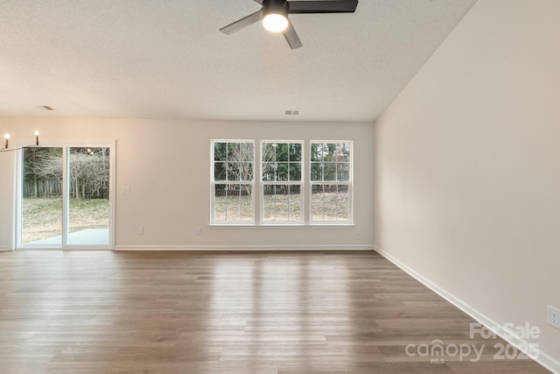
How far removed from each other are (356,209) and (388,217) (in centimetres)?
70

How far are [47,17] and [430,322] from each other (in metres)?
4.64

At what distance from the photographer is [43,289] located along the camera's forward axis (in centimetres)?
301

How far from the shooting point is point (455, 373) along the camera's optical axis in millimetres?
1695

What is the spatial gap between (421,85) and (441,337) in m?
2.81

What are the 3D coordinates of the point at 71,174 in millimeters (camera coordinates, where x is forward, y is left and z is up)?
(4781, 3832, 225)

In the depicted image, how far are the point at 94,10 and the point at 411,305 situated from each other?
14.0ft

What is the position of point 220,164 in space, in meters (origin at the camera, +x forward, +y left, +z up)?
(4.90, 1.11, 0.43)

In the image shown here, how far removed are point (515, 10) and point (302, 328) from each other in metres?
3.05

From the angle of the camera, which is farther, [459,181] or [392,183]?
[392,183]

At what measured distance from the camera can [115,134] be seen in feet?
15.5

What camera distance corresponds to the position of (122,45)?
291cm

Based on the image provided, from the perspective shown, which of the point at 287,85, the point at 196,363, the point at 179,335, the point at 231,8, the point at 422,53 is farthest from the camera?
the point at 287,85

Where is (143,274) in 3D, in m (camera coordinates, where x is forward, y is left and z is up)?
(3.50, 1.84, -1.18)

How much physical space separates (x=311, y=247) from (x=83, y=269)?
139 inches

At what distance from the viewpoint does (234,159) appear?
16.1 ft

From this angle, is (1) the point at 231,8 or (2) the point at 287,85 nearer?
(1) the point at 231,8

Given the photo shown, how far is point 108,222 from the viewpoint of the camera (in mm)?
4758

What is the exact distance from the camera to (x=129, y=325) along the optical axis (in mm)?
2252

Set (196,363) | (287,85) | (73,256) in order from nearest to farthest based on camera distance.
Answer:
(196,363), (287,85), (73,256)

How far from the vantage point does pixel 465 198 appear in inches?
100

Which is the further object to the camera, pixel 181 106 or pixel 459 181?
pixel 181 106

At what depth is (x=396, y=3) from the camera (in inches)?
94.7
